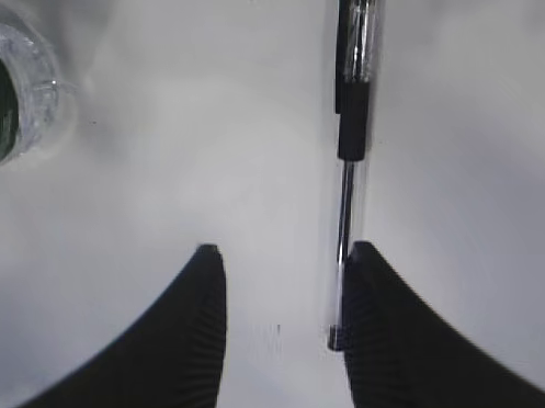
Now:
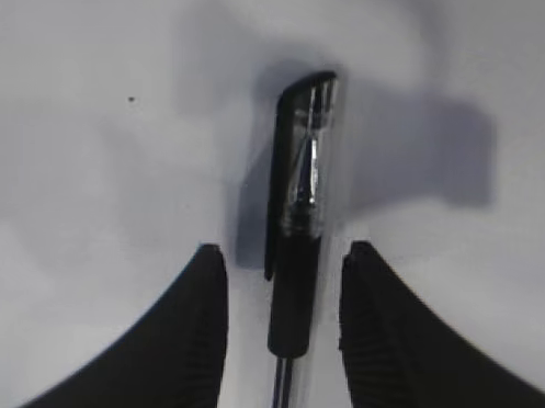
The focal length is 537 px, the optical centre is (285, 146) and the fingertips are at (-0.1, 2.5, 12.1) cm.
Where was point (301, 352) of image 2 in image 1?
[360, 158]
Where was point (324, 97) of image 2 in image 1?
out of view
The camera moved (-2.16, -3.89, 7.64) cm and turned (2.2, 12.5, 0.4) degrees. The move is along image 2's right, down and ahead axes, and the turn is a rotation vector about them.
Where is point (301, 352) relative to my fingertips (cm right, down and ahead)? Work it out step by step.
Match in image 1: (360, 158)
Lens distortion: small
Without the rotation = (360, 158) rotated by (-2.2, -12.5, -0.4) degrees = (242, 178)
Parallax in y = 178 - 352 = -174 px
Pixels from centre = 178 - 146 = 32 px
Depth = (focal length × move down - pixels from centre × move ahead) / parallax = (537 × (-3.89) - 32 × 7.64) / (-174) = (-2088.93 - 244.48) / (-174) = -2333.41 / (-174) = 13.4 cm
Right of the camera = (x - centre x) × depth / focal length = (301 - 285) × 13.4 / 537 = 0.4 cm
Down from the camera = (y - centre y) × depth / focal length = (352 - 146) × 13.4 / 537 = 5.1 cm
Offset = (right, down, depth) - fingertips = (0.4, 5.1, 13.4) - (-0.1, 2.5, 12.1) = (0.5, 2.6, 1.3) cm
Between the fingers? no
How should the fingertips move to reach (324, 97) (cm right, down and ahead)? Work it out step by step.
Match in image 1: out of view, so can't triangulate
Depth by eye ≈ 11.7 cm
Right of the camera = (x - centre x) × depth / focal length = (324 - 285) × 11.7 / 537 = 0.8 cm
Down from the camera = (y - centre y) × depth / focal length = (97 - 146) × 11.7 / 537 = -1.1 cm
Offset = (right, down, depth) - fingertips = (0.8, -1.1, 11.7) - (-0.1, 2.5, 12.1) = (0.9, -3.6, -0.4) cm
Between the fingers? no
